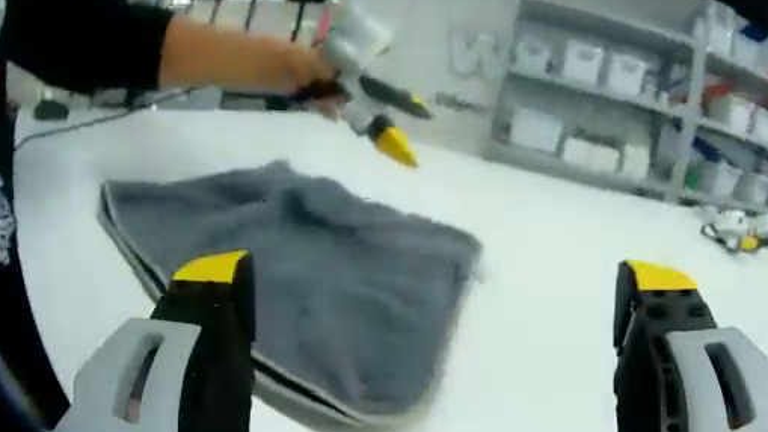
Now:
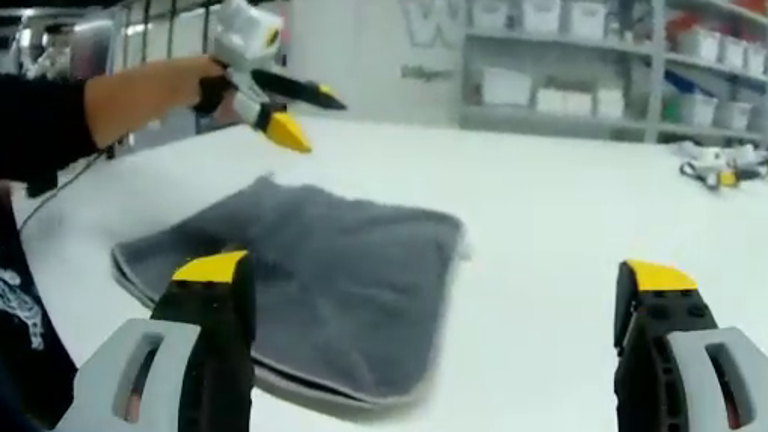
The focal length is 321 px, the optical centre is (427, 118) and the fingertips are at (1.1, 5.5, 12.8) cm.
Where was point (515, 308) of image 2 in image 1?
[528, 338]
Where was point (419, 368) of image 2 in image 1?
[419, 387]
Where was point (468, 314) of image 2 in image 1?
[477, 337]
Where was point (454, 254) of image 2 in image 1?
[469, 273]
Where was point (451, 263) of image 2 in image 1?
[465, 282]
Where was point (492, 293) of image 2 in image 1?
[505, 319]
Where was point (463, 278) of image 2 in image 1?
[475, 299]
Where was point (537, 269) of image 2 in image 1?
[554, 302]
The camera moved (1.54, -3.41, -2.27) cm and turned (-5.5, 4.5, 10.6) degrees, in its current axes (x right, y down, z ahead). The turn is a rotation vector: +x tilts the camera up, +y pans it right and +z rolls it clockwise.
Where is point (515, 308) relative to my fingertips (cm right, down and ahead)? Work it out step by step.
Match in image 1: (528, 338)
Lens distortion: too large to triangulate
Depth by eye: about 26.6 cm
Right of the camera: about 8.6 cm
Down from the camera: about 18.7 cm
From the fingertips = (right, down, depth) - fingertips = (8.6, 18.7, 26.6) - (1.1, 5.5, 12.8) = (7.5, 13.2, 13.8) cm
Between the fingers? no
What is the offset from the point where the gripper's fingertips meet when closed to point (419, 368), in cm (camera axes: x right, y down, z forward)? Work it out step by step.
Match in image 1: (419, 387)
Lens distortion: too large to triangulate
Depth by eye: about 18.7 cm
Right of the camera: about -0.6 cm
Down from the camera: about 18.8 cm
From the fingertips = (right, down, depth) - fingertips = (-0.6, 18.8, 18.7) - (1.1, 5.5, 12.8) = (-1.7, 13.3, 5.9) cm
Between the fingers? no
